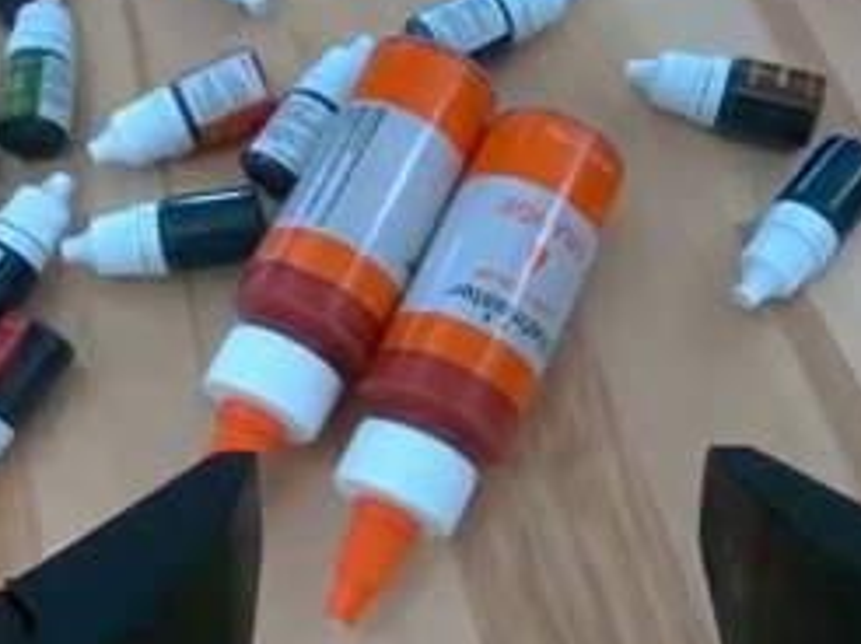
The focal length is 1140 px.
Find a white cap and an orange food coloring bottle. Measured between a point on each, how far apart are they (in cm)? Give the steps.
White cap: at (274, 372), depth ≈ 23.7 cm
Orange food coloring bottle: at (467, 348), depth ≈ 23.2 cm
Offset across the image ≈ 4.0 cm
Depth offset = 23.7 − 23.2 = 0.5 cm
Distance = √(offset across the image² + depth offset²) = √(4.0² + 0.5²) = 4.0 cm
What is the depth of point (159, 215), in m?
0.27
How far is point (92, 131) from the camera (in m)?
0.30
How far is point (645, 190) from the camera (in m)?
0.29
